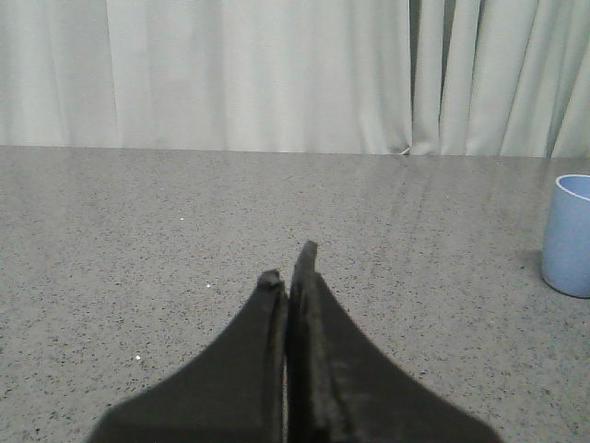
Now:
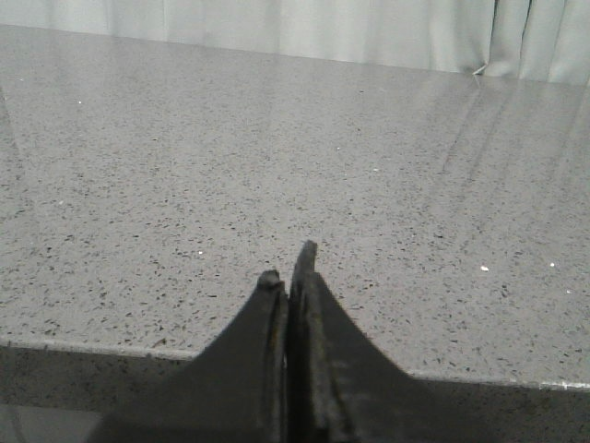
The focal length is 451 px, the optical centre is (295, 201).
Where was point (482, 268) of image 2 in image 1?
hidden
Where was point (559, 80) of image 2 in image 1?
[475, 154]
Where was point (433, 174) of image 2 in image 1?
[360, 291]
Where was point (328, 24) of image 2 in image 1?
[269, 123]
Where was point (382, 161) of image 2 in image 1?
hidden
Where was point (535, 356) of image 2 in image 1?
out of view
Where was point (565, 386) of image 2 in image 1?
out of view
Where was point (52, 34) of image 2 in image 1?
[11, 153]
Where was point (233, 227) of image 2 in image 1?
hidden
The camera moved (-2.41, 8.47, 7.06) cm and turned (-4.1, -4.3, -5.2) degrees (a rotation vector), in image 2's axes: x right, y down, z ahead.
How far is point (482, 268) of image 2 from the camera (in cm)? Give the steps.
In image 1: hidden, so can't triangulate
Depth ≈ 26.0 cm
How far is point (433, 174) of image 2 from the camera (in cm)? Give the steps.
In image 1: (360, 291)
Lens distortion: small
Corrected for the turn = (360, 291) rotated by (4.1, 4.3, 5.2) degrees = (387, 266)
Shift in y = 266 - 174 = 92 px
Pixels from centre = 266 - 201 = 65 px
Depth = (focal length · move down - pixels from centre · move ahead) / shift = (451 · 8.47 - 65 · 7.06) / 92 = (3819.97 - 458.9) / 92 = 3361.07 / 92 = 36.5 cm
